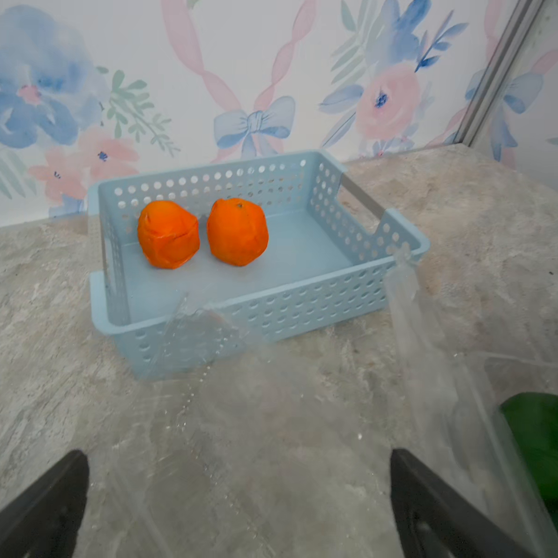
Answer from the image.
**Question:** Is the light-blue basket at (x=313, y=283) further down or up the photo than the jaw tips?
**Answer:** Up

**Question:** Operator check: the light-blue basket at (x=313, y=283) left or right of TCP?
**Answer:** Right

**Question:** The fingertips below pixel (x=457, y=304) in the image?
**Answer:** Yes

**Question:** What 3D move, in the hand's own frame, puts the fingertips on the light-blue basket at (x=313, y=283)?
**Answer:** Right 6.0 centimetres, down 3.0 centimetres, forward 17.0 centimetres

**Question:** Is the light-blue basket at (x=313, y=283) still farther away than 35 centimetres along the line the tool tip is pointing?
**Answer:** No

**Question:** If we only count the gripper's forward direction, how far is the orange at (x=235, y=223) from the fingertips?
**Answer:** 27.6 centimetres

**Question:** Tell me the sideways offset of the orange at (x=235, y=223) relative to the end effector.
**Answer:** Left 0.6 centimetres

